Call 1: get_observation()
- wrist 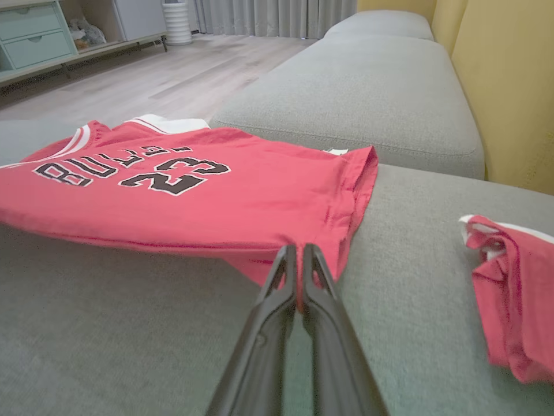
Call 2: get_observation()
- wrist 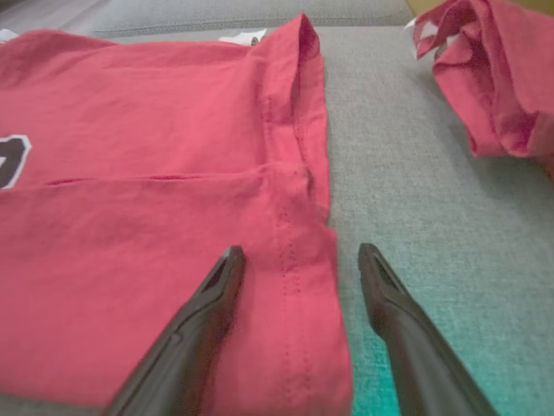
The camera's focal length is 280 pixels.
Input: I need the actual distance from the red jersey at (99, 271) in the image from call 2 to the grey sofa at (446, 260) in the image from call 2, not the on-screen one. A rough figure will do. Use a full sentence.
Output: A string stretched from the red jersey at (99, 271) in the image from call 2 to the grey sofa at (446, 260) in the image from call 2 would measure 0.13 meters.
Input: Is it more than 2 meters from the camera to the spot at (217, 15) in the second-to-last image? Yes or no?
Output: Yes.
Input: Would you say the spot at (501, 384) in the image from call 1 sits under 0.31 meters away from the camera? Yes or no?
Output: Yes.
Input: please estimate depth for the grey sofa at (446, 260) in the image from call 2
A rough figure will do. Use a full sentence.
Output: Seen from the camera, the grey sofa at (446, 260) in the image from call 2 lies at a depth of 0.10 meters.
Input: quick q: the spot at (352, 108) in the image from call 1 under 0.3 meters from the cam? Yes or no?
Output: No.
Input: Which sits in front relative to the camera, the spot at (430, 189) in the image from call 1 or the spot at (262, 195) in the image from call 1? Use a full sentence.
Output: Of the spot at (430, 189) in the image from call 1 and the spot at (262, 195) in the image from call 1, nearest the camera position is the spot at (262, 195) in the image from call 1.
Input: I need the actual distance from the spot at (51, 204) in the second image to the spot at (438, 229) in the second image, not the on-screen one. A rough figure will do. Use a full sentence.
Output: The actual distance between the spot at (51, 204) in the second image and the spot at (438, 229) in the second image is close to 0.16 meters.
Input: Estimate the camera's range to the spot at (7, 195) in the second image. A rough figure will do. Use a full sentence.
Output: The image puts the spot at (7, 195) in the second image at a depth of 0.13 meters.
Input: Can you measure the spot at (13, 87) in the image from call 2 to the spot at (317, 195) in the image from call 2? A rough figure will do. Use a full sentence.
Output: distance from the spot at (13, 87) in the image from call 2 to the spot at (317, 195) in the image from call 2 is roughly 0.23 meters
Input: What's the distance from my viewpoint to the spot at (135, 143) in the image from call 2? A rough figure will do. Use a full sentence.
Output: Relative to the camera, the spot at (135, 143) in the image from call 2 sits at a depth of 0.16 meters.
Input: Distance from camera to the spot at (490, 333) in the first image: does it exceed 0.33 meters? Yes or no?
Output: No.
